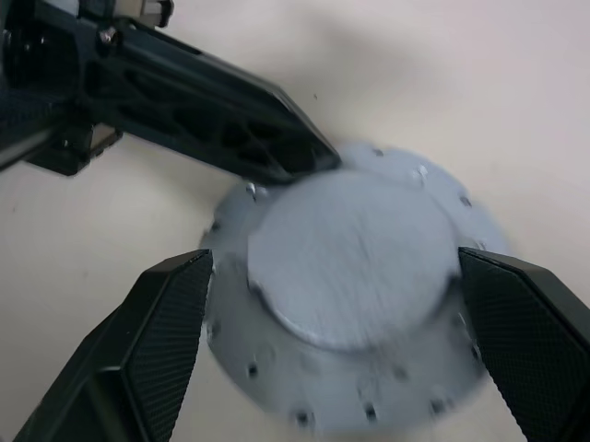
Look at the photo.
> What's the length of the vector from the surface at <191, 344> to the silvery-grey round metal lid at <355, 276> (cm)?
4 centimeters
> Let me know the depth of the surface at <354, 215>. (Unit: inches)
4 inches
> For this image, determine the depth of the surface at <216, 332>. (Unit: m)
0.10 meters
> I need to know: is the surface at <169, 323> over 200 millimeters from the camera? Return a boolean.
false
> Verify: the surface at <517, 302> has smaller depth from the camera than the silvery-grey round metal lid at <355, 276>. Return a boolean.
true
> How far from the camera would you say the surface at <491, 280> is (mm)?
81 millimeters
